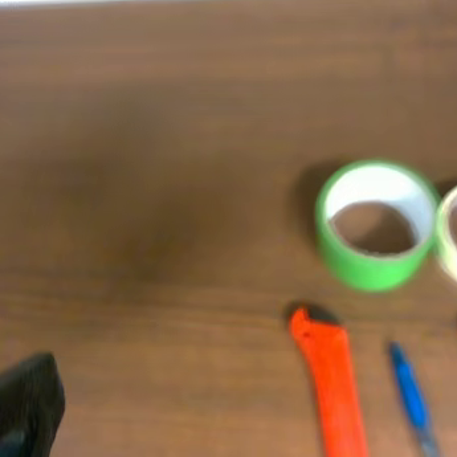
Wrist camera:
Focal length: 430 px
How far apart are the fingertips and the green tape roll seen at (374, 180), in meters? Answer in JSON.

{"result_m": 0.278}

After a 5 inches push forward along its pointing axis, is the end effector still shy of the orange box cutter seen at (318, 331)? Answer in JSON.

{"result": true}

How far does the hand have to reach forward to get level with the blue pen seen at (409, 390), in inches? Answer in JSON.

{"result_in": 5.8}

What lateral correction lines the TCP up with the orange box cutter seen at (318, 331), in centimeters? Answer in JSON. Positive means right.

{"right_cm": 3.5}

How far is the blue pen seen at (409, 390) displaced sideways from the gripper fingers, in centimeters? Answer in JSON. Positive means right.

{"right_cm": 9.6}

